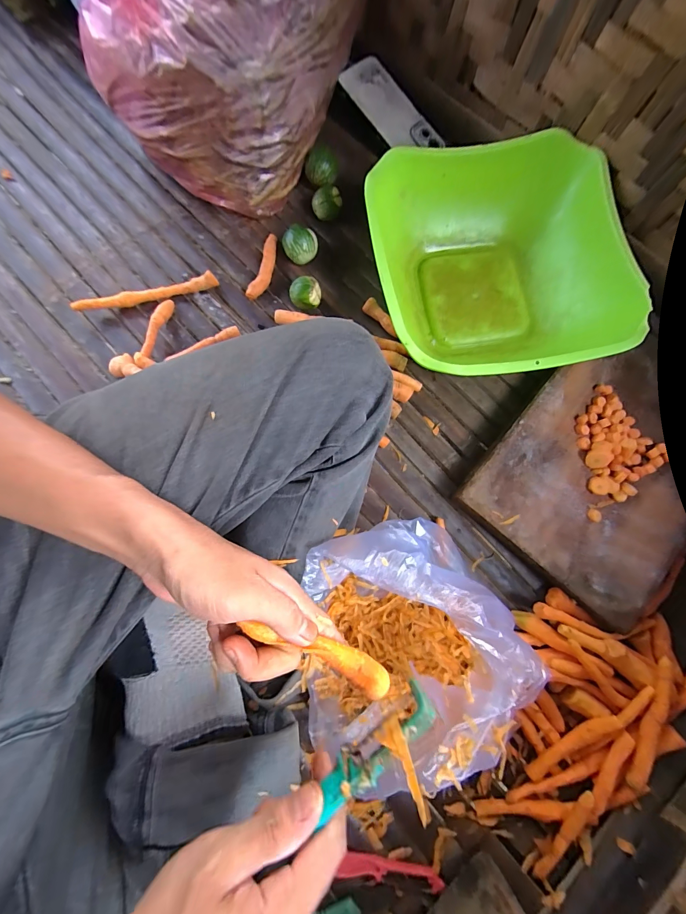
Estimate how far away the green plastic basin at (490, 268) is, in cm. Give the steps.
Edge pixels: (374, 259), (636, 261)
Real span ≈ 32.0 cm
Span in pixels = √((636 - 374)² + (261 - 259)²) = 262 px
Focal length ≈ 340 px
Depth = focal length · real span / span in pixels = 340 · 32.0 / 262 = 41.5 cm
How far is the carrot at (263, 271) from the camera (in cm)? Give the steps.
Edge pixels: (275, 236), (250, 300)
Real span ≈ 9.1 cm
Span in pixels = √((275 - 250)² + (300 - 236)²) = 69 px
Depth = focal length · real span / span in pixels = 340 · 9.1 / 69 = 44.8 cm
